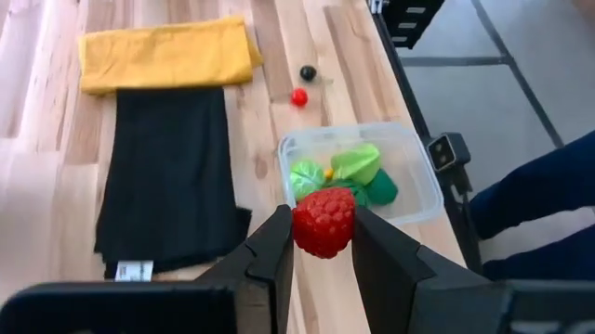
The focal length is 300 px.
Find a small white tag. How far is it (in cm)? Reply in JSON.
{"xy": [137, 270], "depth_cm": 32.3}
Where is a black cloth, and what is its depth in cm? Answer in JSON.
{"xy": [167, 176], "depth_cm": 37.5}
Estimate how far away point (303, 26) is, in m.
0.528
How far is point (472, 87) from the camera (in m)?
1.771
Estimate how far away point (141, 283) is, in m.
0.035
